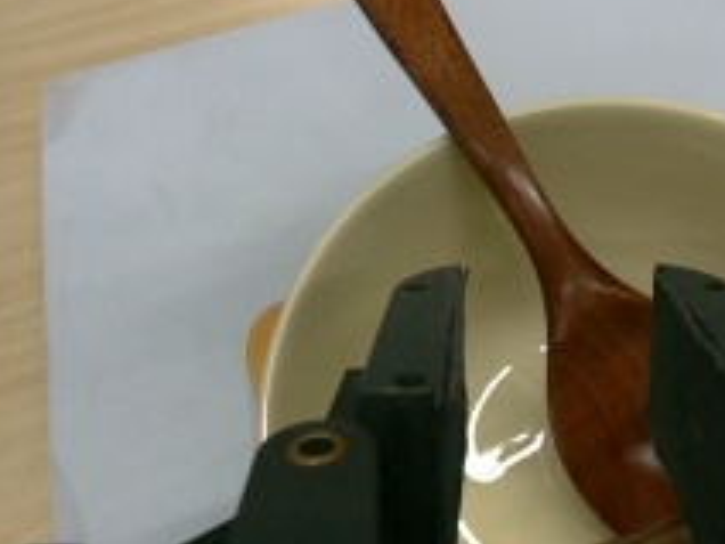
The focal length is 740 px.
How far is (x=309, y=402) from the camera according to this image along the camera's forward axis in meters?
0.139

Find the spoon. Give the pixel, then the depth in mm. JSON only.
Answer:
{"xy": [528, 224], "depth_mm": 142}

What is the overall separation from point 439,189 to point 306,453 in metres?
0.089

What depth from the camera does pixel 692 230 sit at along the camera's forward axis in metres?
0.154

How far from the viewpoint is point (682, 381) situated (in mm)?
83

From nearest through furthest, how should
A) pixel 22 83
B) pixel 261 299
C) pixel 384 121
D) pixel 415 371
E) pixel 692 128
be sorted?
pixel 415 371 < pixel 692 128 < pixel 261 299 < pixel 384 121 < pixel 22 83

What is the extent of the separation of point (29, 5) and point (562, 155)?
0.265m

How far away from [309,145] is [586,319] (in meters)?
0.126

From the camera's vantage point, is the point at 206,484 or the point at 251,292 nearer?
the point at 206,484

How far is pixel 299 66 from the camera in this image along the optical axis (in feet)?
0.851

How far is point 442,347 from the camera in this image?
0.082m

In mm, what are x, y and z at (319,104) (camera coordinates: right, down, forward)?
(-13, -55, 250)

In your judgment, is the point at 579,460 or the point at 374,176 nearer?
the point at 579,460

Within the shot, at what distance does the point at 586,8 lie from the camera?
0.245m

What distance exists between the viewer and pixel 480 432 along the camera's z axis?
0.578ft

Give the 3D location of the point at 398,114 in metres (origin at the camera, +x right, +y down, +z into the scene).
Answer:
(0.012, -0.051, 0.241)

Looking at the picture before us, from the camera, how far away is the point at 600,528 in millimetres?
163

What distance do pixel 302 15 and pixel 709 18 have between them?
141mm
